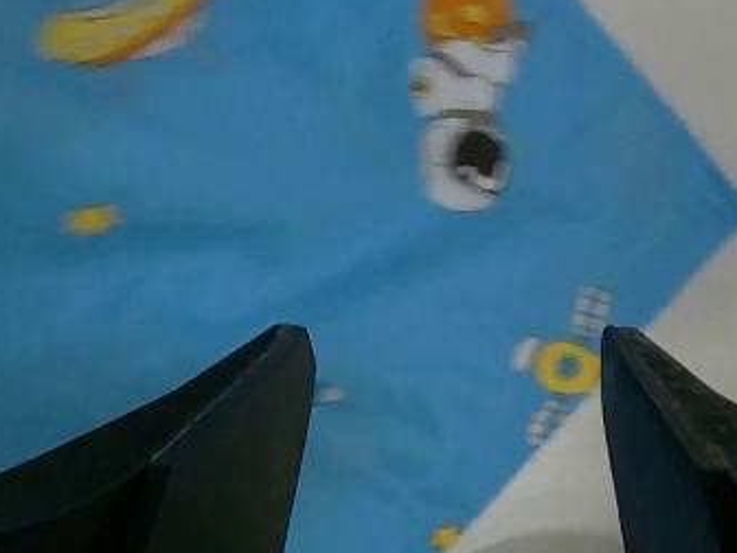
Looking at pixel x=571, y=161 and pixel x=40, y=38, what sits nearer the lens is pixel x=40, y=38.
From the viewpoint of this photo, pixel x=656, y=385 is 106 millimetres away.
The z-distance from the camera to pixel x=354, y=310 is 299 millimetres.
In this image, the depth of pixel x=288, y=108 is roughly 280 millimetres.
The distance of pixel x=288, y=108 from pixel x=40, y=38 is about 73 millimetres.
